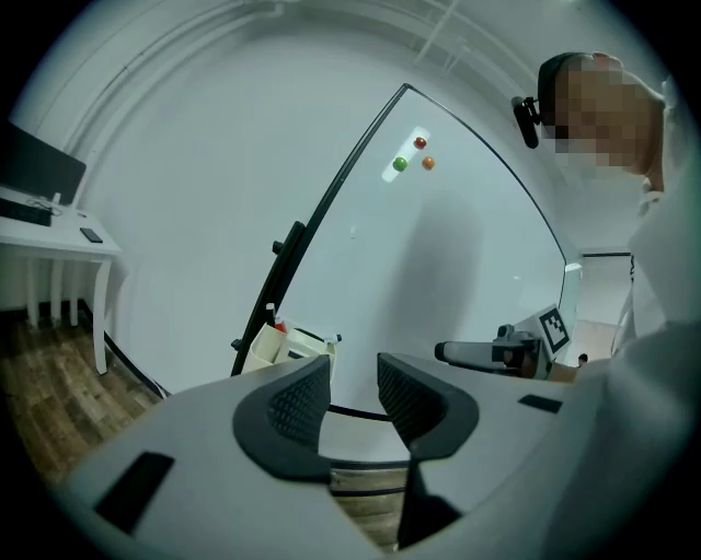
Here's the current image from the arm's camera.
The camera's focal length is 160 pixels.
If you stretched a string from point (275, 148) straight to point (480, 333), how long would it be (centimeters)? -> 66.9 centimeters
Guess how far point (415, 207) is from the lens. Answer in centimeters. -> 32.7 centimeters
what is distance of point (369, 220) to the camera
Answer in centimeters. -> 31.0 centimeters
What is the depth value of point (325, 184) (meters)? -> 0.294 meters
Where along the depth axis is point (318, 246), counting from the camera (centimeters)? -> 29.4 centimeters
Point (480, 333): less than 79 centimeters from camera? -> yes
